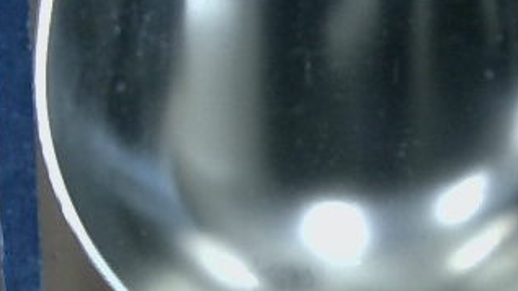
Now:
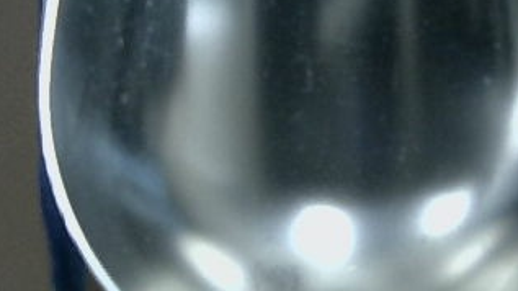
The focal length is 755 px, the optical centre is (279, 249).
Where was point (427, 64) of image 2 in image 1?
moved
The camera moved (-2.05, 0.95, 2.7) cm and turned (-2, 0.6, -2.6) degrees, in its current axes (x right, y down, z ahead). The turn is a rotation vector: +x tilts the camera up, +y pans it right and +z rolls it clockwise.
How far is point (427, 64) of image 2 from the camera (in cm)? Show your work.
Same point in image 1: it moved, so can't triangulate
Depth ≈ 13.9 cm
